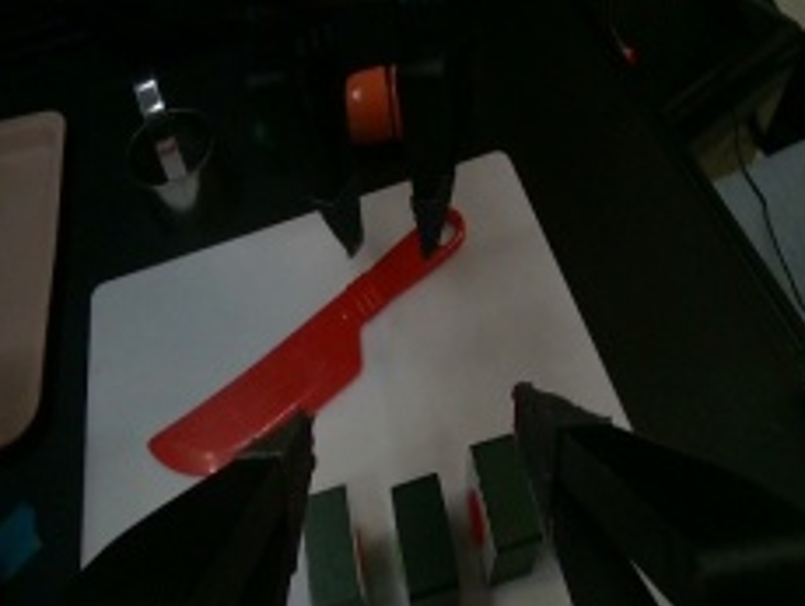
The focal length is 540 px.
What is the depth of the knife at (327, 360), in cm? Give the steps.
Physical span ≈ 3.6 cm
Endpoints: (301, 328), (345, 383)
Span in pixels = sqrt((345 - 301)^2 + (383 - 328)^2) = 70 px
Depth = focal length * physical span / span in pixels = 540 * 3.6 / 70 = 27.8 cm
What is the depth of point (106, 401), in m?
0.291
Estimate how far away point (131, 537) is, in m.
0.086
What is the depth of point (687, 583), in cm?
7.6
